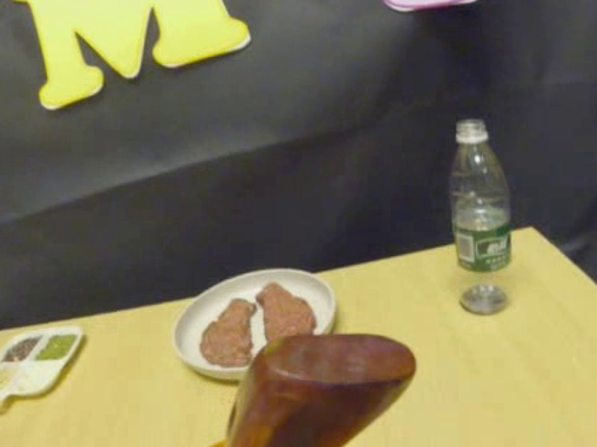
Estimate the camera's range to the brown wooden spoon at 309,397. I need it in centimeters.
7.2cm
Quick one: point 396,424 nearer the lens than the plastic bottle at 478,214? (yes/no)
yes
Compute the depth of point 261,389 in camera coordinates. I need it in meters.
0.075m
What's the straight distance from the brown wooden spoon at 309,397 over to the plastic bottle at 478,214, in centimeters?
39.7cm
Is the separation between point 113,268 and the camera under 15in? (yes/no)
no
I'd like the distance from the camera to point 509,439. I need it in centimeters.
29.9cm
